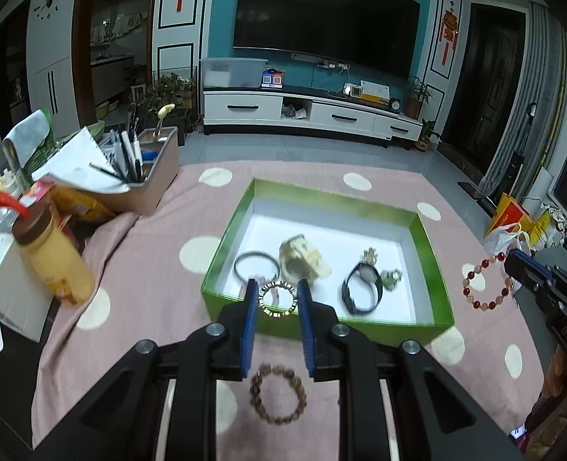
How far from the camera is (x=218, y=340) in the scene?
74mm

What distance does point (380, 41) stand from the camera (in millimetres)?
1454

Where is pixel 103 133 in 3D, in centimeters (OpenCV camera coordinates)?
(-38.3, -20.5, 35.4)

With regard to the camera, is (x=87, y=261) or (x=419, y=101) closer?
(x=87, y=261)

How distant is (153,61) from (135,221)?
1.915m

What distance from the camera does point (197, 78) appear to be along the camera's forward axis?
149.5cm

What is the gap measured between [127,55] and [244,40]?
2.353m

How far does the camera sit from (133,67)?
2.298 metres

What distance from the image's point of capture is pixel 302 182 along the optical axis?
0.493m

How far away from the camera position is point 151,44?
1228 mm

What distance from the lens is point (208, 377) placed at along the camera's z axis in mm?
57

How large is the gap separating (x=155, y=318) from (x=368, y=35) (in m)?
2.361

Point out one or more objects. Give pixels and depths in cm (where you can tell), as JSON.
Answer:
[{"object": "green box", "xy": [427, 248], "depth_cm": 29.3}, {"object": "black watch", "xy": [362, 291], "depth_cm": 30.4}, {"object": "small gold ring bracelet", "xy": [277, 300]}, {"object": "gold watch", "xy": [301, 257], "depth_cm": 26.9}, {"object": "pink dotted cloth", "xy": [155, 251], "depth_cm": 30.8}]

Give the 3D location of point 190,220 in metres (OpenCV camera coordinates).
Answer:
(-0.153, -0.016, 0.365)

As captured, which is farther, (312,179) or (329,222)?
(312,179)

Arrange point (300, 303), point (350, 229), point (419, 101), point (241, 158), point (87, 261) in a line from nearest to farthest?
1. point (300, 303)
2. point (87, 261)
3. point (350, 229)
4. point (241, 158)
5. point (419, 101)

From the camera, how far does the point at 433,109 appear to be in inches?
79.42

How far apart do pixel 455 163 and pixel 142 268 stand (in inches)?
120.16
